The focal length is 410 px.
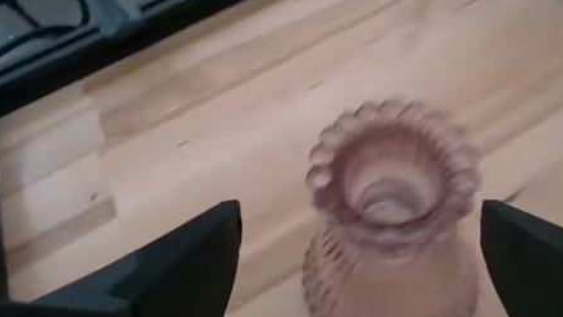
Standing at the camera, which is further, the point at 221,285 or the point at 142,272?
the point at 221,285

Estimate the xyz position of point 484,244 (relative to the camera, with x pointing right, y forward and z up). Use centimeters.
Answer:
(5.2, 10.0, -2.2)

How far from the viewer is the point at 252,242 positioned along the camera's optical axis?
0.18 meters

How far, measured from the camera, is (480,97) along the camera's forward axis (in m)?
0.20

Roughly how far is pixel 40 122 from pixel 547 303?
0.833ft

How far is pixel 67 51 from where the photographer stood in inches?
9.78

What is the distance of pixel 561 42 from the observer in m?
0.21

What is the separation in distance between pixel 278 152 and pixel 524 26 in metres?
0.16

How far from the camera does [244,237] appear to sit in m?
0.18

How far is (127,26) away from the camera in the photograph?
0.25m

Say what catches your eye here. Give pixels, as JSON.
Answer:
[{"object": "pink cup", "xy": [391, 234]}]

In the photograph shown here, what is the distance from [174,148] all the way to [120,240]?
0.05 m

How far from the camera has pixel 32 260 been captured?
0.20m

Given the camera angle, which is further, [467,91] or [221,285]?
[467,91]

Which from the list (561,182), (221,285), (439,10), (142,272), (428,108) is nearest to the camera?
(142,272)

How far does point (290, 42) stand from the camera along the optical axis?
24.0 centimetres

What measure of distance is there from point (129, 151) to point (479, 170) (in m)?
0.17

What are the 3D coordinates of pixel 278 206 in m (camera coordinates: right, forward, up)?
(-0.001, 0.188, -0.021)
